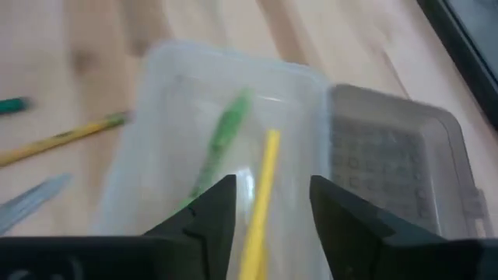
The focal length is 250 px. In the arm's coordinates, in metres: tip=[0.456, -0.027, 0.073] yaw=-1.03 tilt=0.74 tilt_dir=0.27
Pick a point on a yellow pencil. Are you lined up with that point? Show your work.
Yellow pencil: pixel (260, 193)
Where the gripper would land if lowered straight down: (236, 204)
Offset right in the picture: about 0.016 m
Offset up in the picture: about 0.007 m
Picture right, in the arm's axes = (cos(yaw), sin(yaw)) = (cos(-1.03), sin(-1.03)) = (0.515, -0.857)
Picture up, in the arm's axes = (-sin(yaw), cos(yaw)) = (0.857, 0.515)
Move = offset right * picture right + offset up * picture up = 0.016 * (0.515, -0.857) + 0.007 * (0.857, 0.515) = (0.014, -0.010) m
New position = tip + move = (0.456, -0.027) + (0.014, -0.010) = (0.470, -0.037) m
Length of the move = sqrt(0.014^2 + (-0.010)^2) = 0.017 m
Lined up (within 0.02 m)? 0.017 < 0.02, so yes
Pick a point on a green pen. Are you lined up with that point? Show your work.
Green pen: pixel (222, 127)
Where the gripper would land if lowered straight down: (236, 204)
Offset right in the picture: about -0.014 m
Offset up in the picture: about 0.056 m
Picture right, in the arm's axes = (cos(yaw), sin(yaw)) = (cos(-1.03), sin(-1.03)) = (0.515, -0.857)
Picture up, in the arm's axes = (-sin(yaw), cos(yaw)) = (0.857, 0.515)
Move = offset right * picture right + offset up * picture up = -0.014 * (0.515, -0.857) + 0.056 * (0.857, 0.515) = (0.041, 0.041) m
New position = tip + move = (0.456, -0.027) + (0.041, 0.041) = (0.497, 0.014) m
Length of the move = sqrt(0.041^2 + 0.041^2) = 0.058 m
Lined up (within 0.02 m)? 0.058 >= 0.02, so no
